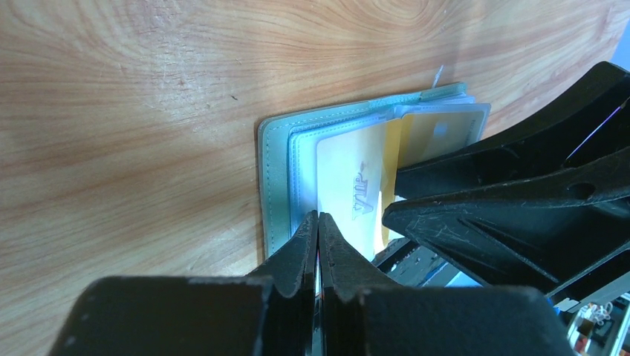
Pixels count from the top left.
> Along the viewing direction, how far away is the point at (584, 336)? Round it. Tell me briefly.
The camera is 384 centimetres from the point at (584, 336).
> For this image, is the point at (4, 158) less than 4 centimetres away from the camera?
No
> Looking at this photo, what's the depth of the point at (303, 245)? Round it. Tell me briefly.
10 centimetres, roughly.
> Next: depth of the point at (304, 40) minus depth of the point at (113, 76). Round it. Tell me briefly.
It's 3 centimetres deeper.
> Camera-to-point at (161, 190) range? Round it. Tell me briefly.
Depth: 11 centimetres.
